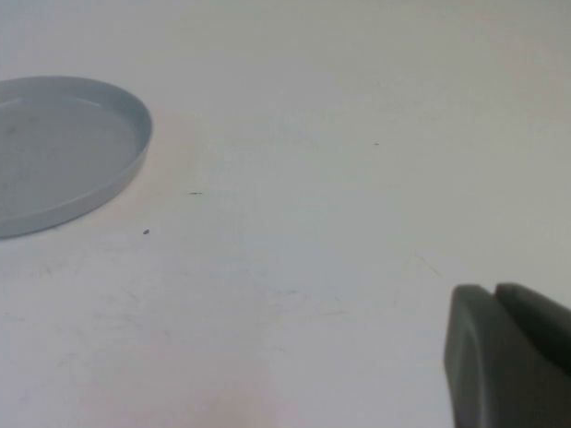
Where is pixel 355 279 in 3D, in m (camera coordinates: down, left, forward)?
(0.035, -0.037, 0.297)

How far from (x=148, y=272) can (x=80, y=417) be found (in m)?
0.084

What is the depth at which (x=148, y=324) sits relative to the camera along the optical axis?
10.52 inches

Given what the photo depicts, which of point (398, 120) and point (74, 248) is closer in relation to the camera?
point (74, 248)

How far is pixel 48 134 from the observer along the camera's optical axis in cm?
38.2

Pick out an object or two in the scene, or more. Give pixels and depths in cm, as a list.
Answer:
- grey-blue plate (53, 148): 37.0 cm

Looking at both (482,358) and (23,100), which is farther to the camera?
(23,100)

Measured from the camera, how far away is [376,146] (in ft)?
1.302

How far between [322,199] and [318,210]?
0.036 feet

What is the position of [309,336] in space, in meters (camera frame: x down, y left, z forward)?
(0.059, -0.012, 0.267)

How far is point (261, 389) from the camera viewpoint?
24.4cm

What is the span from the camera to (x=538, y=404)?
7.4 centimetres

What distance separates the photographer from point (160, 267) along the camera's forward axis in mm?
296

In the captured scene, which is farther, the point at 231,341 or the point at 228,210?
the point at 228,210

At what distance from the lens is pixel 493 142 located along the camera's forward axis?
408 millimetres

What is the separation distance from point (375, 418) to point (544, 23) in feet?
1.672

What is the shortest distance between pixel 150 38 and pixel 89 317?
32.9cm

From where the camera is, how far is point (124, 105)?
396 mm
